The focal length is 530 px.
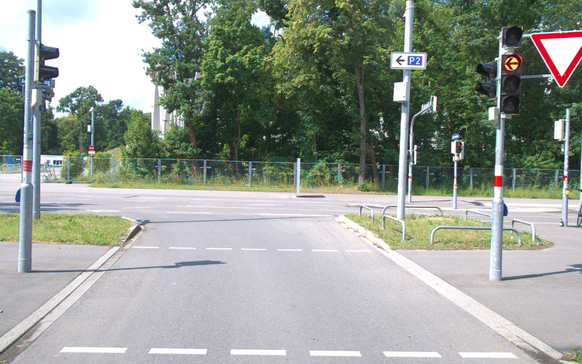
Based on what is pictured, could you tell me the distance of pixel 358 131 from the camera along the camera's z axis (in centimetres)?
4306

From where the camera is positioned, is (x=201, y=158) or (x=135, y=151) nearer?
(x=135, y=151)

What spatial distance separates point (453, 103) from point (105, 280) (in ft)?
158

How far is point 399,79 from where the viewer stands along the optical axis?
1702 inches

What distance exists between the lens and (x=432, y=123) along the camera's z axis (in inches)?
2012

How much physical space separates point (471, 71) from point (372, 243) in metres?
35.7

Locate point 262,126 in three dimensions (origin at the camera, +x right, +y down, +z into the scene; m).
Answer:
(-2.44, -4.52, 45.61)

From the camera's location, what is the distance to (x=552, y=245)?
11.2m

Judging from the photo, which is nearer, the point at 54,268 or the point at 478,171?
the point at 54,268

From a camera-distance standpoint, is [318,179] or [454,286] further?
[318,179]

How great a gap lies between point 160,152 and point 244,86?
332 inches

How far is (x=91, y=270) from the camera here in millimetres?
7838

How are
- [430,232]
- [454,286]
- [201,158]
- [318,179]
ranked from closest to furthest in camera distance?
[454,286]
[430,232]
[318,179]
[201,158]

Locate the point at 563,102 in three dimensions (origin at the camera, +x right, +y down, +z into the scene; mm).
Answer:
(22742, -6345, 44342)

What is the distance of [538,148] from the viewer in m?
44.5

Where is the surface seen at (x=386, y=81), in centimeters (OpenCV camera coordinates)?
(833, -831, 4616)

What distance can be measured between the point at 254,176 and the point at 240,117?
8831mm

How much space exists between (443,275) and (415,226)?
5694 mm

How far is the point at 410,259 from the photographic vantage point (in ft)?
30.4

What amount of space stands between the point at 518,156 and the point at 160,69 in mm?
30436

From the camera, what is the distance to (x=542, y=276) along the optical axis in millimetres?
8044

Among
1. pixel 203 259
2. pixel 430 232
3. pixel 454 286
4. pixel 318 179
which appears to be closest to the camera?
pixel 454 286

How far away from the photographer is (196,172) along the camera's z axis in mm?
43257
